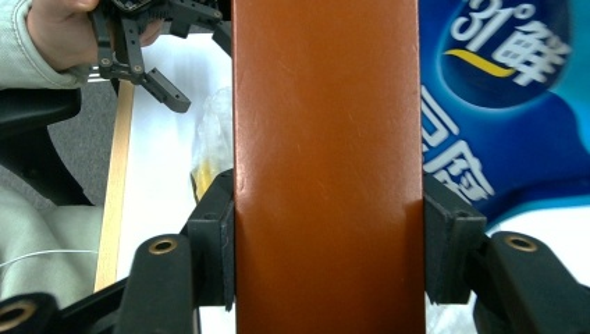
1. Estimate depth: the spot at [82, 273].
32.4 cm.
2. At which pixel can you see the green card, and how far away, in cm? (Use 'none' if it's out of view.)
none
3. Point to the box, then give the depth in cm. (Use 'none' if it's out of view.)
[327, 139], 7.8 cm
